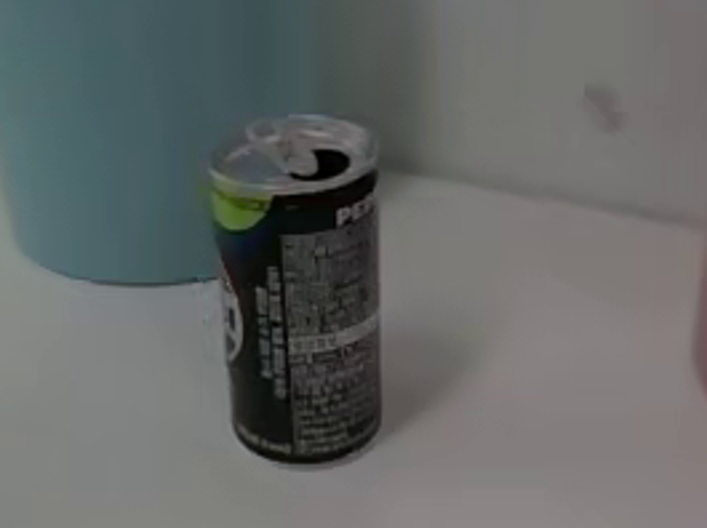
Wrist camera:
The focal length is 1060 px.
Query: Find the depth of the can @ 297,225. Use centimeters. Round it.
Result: 30 centimeters
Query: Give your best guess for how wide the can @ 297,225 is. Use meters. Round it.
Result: 0.05 meters
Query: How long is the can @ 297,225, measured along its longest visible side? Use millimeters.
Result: 112 millimeters
